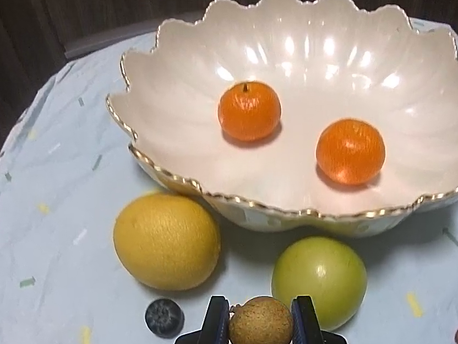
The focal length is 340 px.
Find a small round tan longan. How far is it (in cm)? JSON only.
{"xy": [260, 327], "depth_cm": 10.3}
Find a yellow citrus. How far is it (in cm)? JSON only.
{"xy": [167, 240], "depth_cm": 15.9}
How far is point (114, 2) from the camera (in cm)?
50.1
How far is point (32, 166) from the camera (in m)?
0.254
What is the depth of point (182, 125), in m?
0.252
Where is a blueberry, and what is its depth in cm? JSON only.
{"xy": [165, 316], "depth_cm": 17.3}
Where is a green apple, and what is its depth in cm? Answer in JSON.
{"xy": [319, 274], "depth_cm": 15.0}
